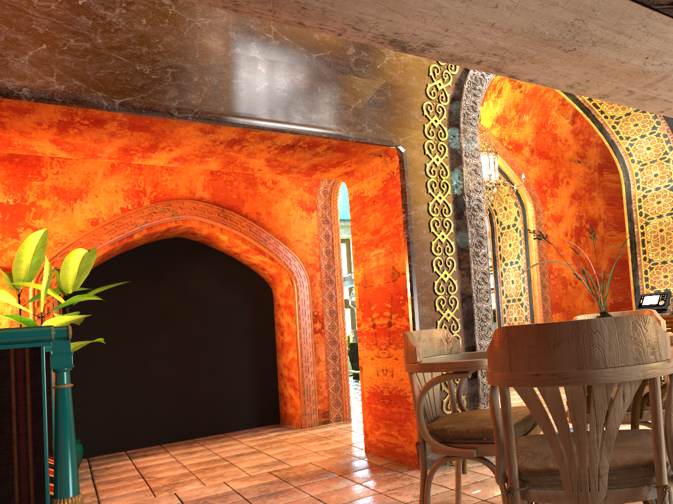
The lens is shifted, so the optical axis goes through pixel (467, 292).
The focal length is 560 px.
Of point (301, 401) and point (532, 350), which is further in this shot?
point (301, 401)

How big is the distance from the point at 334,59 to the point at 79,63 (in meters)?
1.71

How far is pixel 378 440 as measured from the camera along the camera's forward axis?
5239mm

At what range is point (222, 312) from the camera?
7550 millimetres

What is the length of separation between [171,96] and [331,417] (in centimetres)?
478

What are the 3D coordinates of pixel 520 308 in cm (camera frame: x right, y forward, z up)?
(90, 1016, -30)

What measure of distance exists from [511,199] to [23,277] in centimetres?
707

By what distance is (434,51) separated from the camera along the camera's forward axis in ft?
8.53

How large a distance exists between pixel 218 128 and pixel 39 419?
94.4 inches

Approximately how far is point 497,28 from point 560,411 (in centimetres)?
167

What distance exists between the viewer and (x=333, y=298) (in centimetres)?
762

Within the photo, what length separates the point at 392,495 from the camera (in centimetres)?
402

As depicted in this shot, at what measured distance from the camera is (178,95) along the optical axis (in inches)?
148

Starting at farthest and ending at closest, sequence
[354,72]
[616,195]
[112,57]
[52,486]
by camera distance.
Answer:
[616,195] → [354,72] → [112,57] → [52,486]

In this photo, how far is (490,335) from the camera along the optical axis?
500 cm

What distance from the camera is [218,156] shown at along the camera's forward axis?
14.9 feet

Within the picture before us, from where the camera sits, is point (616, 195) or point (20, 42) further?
point (616, 195)

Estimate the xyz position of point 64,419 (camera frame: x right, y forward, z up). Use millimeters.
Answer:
(-1663, 2297, -522)

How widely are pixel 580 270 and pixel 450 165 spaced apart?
6020 millimetres

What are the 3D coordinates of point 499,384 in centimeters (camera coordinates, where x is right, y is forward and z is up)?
(11, 199, -33)

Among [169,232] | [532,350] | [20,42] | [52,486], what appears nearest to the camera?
[532,350]

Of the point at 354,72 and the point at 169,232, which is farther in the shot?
the point at 169,232

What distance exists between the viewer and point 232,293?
7644mm
